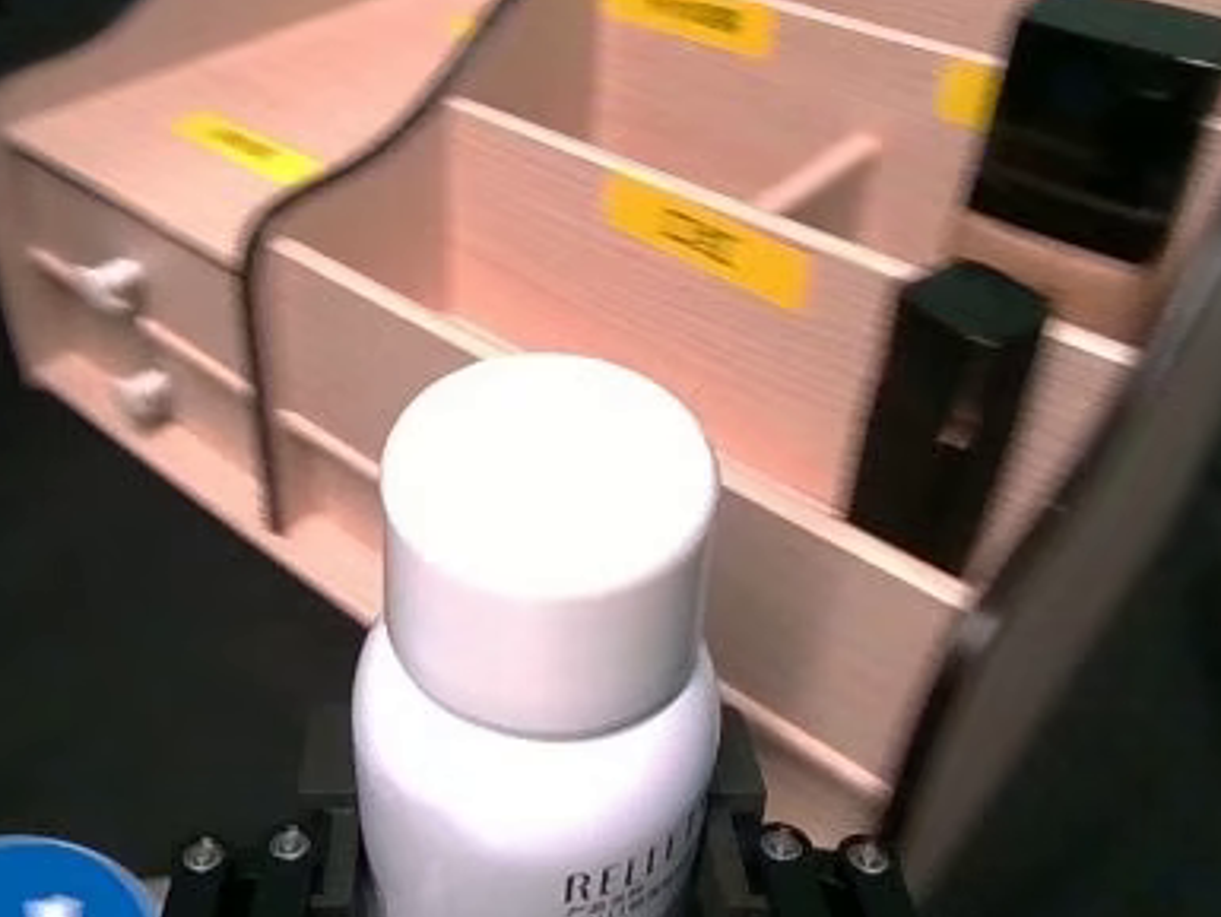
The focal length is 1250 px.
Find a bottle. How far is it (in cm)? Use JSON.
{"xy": [534, 677], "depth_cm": 11.8}
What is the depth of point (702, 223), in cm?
25.9
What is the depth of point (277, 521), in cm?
31.4
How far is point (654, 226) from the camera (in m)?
0.27
